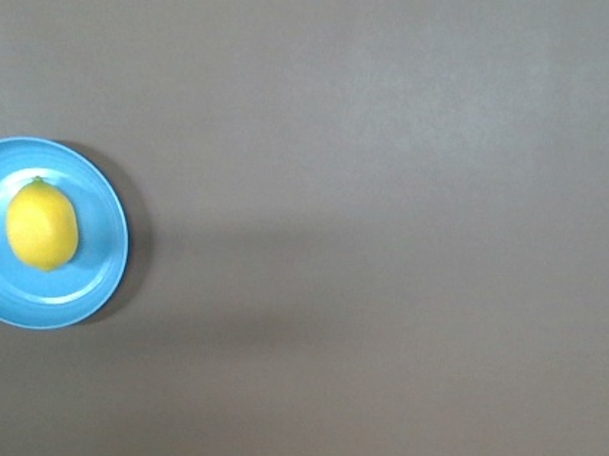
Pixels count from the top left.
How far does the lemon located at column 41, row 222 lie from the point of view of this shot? 54.7 centimetres
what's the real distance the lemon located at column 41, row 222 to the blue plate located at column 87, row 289 9.3 centimetres
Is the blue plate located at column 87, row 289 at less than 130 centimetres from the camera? yes
